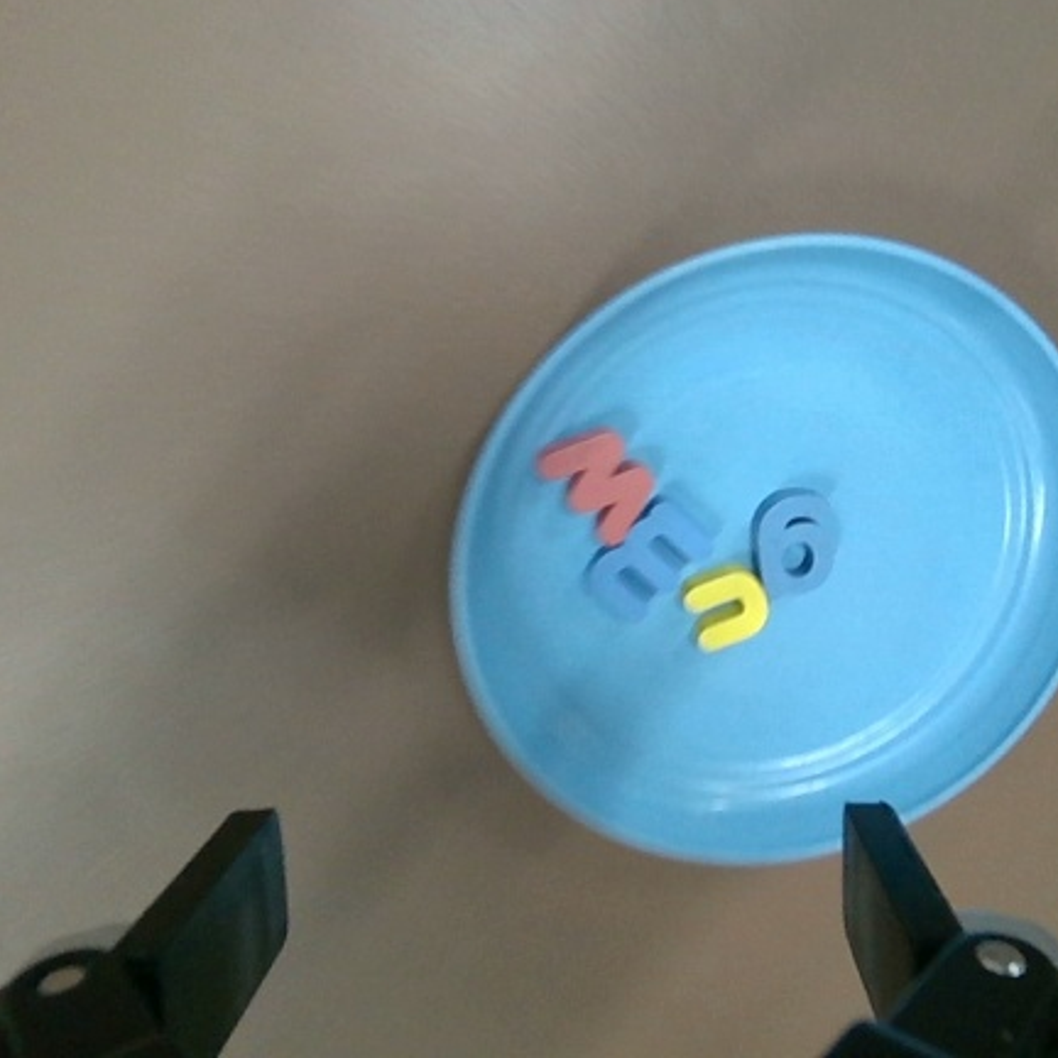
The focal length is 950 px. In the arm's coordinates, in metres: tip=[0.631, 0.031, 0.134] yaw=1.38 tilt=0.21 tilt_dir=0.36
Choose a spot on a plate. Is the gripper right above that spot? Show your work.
Plate: pixel (956, 434)
Where the gripper would land: (542, 554)
Error right in the picture ≈ 0.127 m
Error up in the picture ≈ 0.031 m
Picture right, in the arm's axes = (cos(yaw), sin(yaw)) = (cos(1.38), sin(1.38)) = (0.190, 0.982)
Picture up, in the arm's axes = (-sin(yaw), cos(yaw)) = (-0.982, 0.190)
Move = error right · picture right + error up · picture up = 0.127 · (0.190, 0.982) + 0.031 · (-0.982, 0.190) = (-0.006, 0.131) m
Target = tip + move = (0.631, 0.031) + (-0.006, 0.131) = (0.625, 0.162) m
Length of the move = √((-0.006)² + 0.131²) = 0.131 m
Lined up (within 0.02 m)? 0.131 ≥ 0.02, so no
